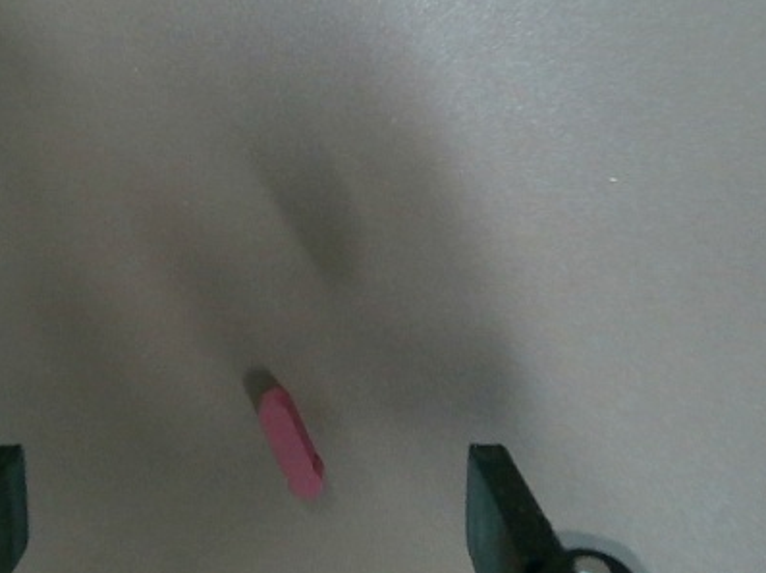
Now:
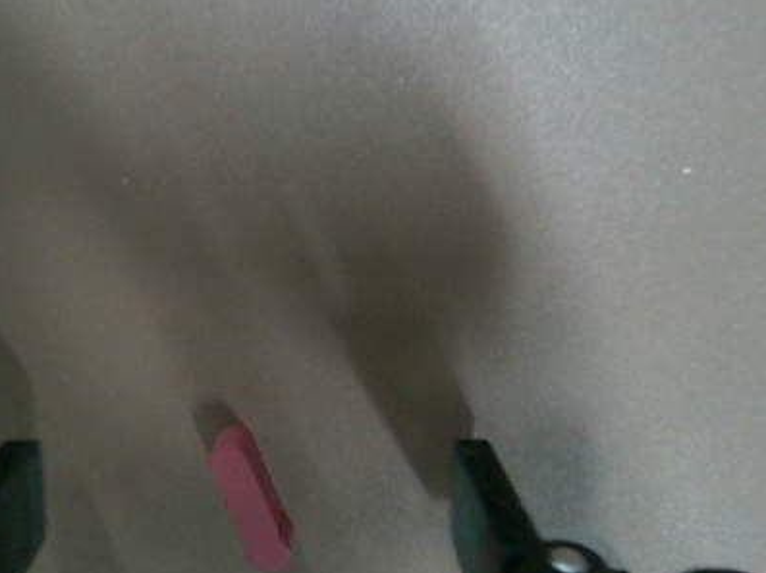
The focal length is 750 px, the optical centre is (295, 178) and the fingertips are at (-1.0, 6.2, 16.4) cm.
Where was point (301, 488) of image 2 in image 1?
[329, 434]
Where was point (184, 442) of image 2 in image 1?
[233, 402]
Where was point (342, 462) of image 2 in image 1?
[360, 412]
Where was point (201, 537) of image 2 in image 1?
[252, 476]
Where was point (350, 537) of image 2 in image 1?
[369, 470]
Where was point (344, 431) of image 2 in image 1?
[361, 389]
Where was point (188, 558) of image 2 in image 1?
[242, 494]
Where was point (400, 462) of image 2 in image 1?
[407, 410]
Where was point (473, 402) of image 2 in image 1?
[460, 362]
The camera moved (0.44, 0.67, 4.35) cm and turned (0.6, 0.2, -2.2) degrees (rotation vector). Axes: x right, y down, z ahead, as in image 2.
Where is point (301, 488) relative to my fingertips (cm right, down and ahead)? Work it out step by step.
In image 1: (329, 434)
Lens distortion: small
Without the rotation = (329, 434) rotated by (-0.6, -0.2, 2.2) degrees = (316, 444)
Shift in y = 444 - 488 = -44 px
Pixels from centre = 444 - 178 = 266 px
Depth = (focal length * move down - pixels from centre * move ahead) / shift = (750 * 0.67 - 266 * 4.35) / (-44) = (502.5 - 1157.1) / (-44) = -654.6 / (-44) = 14.9 cm
Right of the camera = (x - centre x) * depth / focal length = (301 - 295) * 14.9 / 750 = 0.1 cm
Down from the camera = (y - centre y) * depth / focal length = (488 - 178) * 14.9 / 750 = 6.2 cm
Offset = (right, down, depth) - fingertips = (0.1, 6.2, 14.9) - (-1.0, 6.2, 16.4) = (1.1, 0.0, -1.5) cm
If I closed now, would that point be between the fingertips? yes
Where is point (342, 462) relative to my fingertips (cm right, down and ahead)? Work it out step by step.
In image 1: (360, 412)
Lens distortion: small
Without the rotation = (360, 412) rotated by (-0.6, -0.2, 2.2) degrees = (348, 423)
Shift in y = 423 - 462 = -39 px
Pixels from centre = 423 - 178 = 245 px
Depth = (focal length * move down - pixels from centre * move ahead) / shift = (750 * 0.67 - 245 * 4.35) / (-39) = (502.5 - 1065.75) / (-39) = -563.25 / (-39) = 14.4 cm
Right of the camera = (x - centre x) * depth / focal length = (342 - 295) * 14.4 / 750 = 0.9 cm
Down from the camera = (y - centre y) * depth / focal length = (462 - 178) * 14.4 / 750 = 5.5 cm
Offset = (right, down, depth) - fingertips = (0.9, 5.5, 14.4) - (-1.0, 6.2, 16.4) = (1.9, -0.7, -2.0) cm
If I closed now, would that point be between the fingertips? yes
